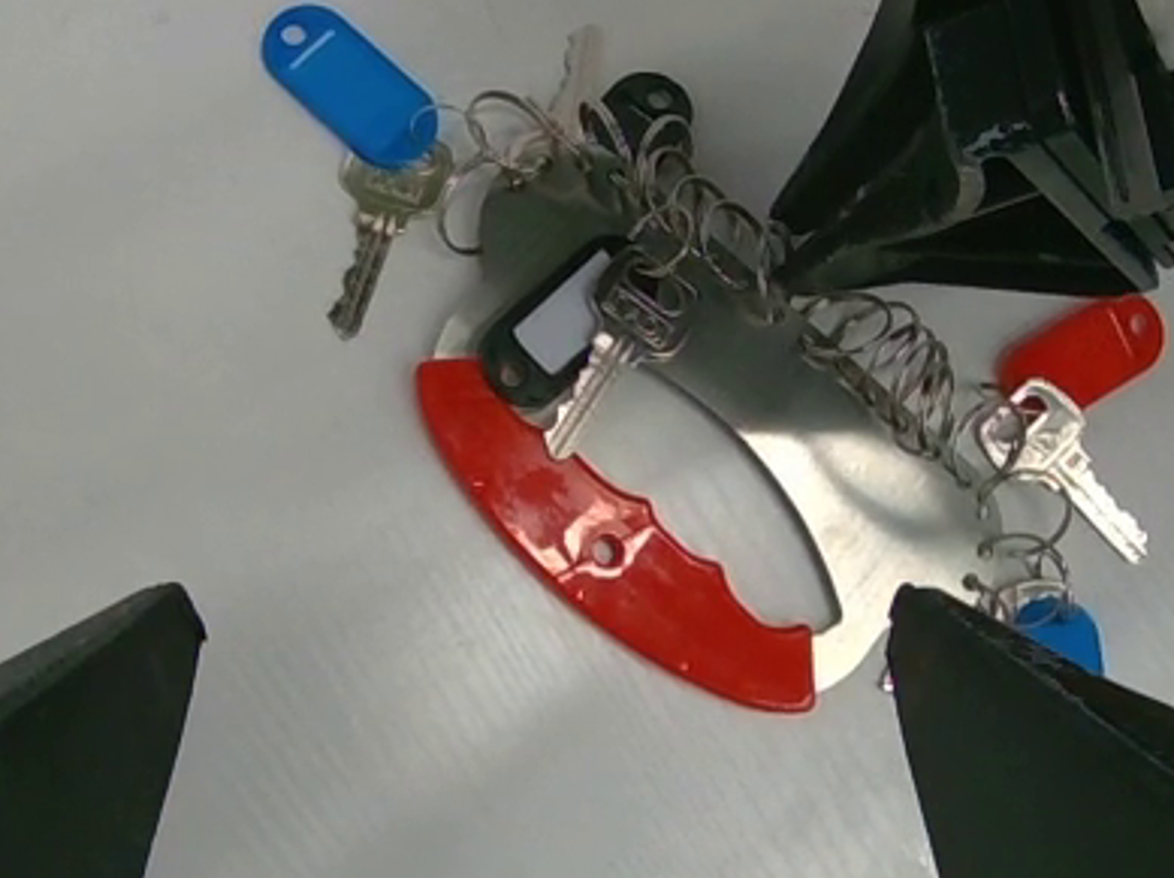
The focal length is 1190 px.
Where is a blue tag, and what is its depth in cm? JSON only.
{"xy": [333, 67], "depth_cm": 28.1}
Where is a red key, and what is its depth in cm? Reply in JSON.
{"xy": [1103, 345], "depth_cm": 29.4}
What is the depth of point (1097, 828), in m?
0.093
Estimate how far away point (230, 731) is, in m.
0.257
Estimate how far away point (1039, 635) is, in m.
0.281
